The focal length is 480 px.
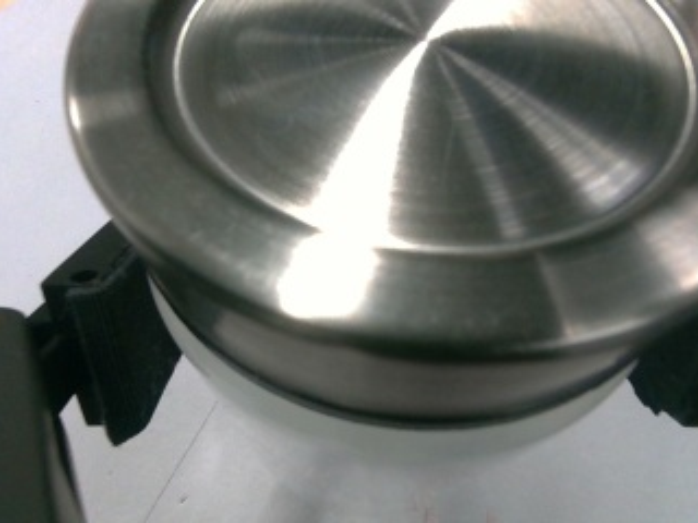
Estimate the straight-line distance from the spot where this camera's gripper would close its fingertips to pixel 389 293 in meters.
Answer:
0.058

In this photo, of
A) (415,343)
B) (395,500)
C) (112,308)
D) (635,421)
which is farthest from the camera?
(635,421)

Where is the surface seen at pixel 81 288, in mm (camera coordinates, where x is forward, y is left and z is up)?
(71, 40, -4)

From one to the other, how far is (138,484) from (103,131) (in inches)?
6.22

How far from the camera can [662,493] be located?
17.9 centimetres

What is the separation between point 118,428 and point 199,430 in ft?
0.373

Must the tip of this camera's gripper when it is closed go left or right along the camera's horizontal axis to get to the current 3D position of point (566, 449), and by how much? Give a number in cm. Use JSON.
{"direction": "right", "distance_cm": 8.0}

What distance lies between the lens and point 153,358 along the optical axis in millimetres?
85

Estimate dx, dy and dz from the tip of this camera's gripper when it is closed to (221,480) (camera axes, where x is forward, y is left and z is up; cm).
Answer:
(6.8, 5.4, -8.6)

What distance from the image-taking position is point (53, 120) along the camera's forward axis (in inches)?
11.07

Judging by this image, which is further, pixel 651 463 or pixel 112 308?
pixel 651 463

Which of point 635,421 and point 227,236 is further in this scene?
point 635,421

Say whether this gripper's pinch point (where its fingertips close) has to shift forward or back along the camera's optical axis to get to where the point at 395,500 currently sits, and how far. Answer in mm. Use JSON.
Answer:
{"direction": "forward", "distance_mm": 67}

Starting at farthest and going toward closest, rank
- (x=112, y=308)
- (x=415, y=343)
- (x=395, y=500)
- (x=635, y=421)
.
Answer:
(x=635, y=421) > (x=395, y=500) > (x=112, y=308) > (x=415, y=343)

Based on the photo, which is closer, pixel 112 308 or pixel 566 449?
pixel 112 308

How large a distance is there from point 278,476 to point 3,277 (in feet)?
0.521

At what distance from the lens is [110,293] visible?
0.072m

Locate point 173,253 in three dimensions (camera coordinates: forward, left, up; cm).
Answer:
(5.3, 1.9, 0.1)

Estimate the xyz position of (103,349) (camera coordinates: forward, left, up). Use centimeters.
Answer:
(7.4, 3.8, -1.4)

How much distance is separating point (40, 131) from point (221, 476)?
22.7 cm

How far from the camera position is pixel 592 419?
19.4cm

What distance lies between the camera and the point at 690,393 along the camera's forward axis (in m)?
0.073

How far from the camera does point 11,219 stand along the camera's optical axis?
0.788 ft

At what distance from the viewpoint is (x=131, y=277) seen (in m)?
0.077

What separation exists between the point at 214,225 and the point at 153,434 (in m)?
0.161

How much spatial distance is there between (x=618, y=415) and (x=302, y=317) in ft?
0.647

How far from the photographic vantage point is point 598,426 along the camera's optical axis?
0.193 meters
